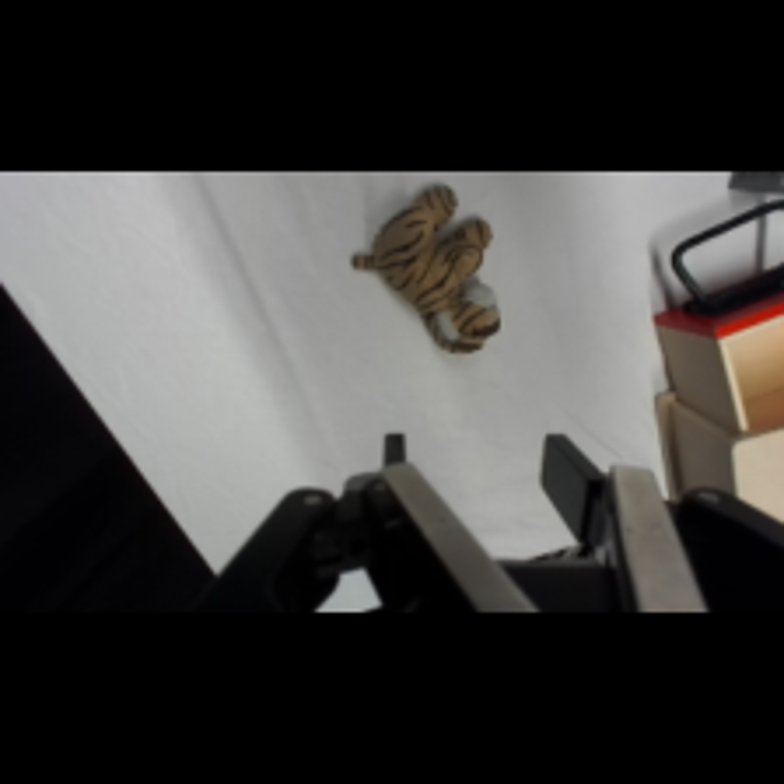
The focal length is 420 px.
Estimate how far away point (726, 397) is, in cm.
35.0
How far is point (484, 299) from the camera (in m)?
0.354
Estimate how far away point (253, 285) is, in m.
0.394
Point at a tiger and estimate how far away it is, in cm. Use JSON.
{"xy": [435, 274], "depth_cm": 33.4}
